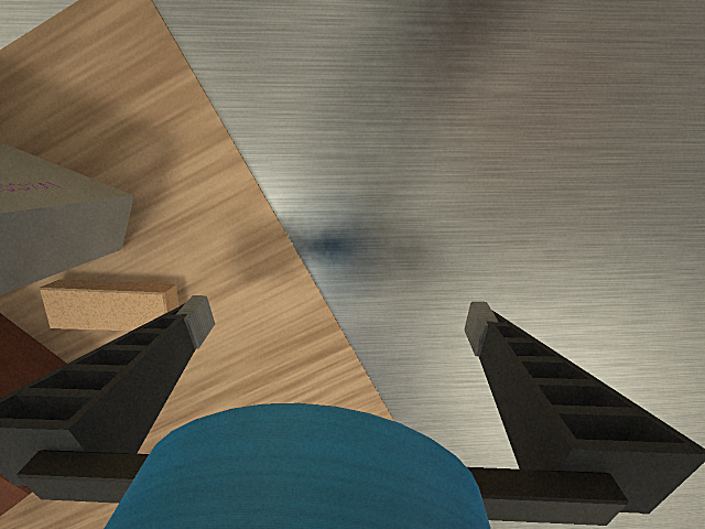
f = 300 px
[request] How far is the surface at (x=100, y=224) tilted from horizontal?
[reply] Approx. 90°
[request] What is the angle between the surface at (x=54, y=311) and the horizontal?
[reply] Approx. 0°
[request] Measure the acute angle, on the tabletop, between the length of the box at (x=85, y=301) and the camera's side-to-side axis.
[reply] Approx. 4°
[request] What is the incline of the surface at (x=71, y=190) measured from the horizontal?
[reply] Approx. 90°
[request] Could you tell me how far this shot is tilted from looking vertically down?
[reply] Approx. 18°
